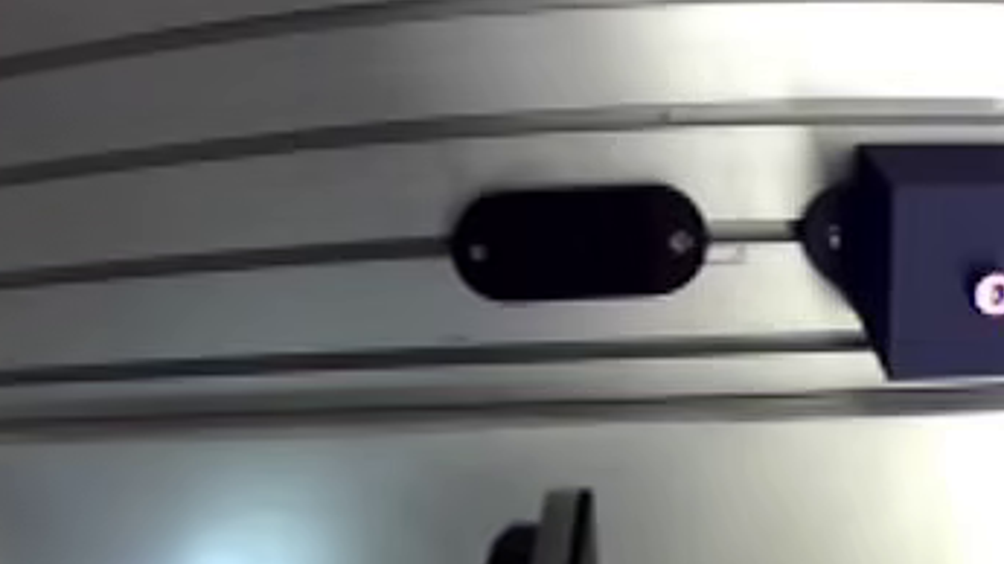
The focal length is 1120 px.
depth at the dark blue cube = 39.1 cm.
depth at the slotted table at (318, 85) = 42.9 cm.
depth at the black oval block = 44.1 cm.
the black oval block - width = 4.5 cm.
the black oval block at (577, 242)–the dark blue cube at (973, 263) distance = 15.5 cm.
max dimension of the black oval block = 10.5 cm.
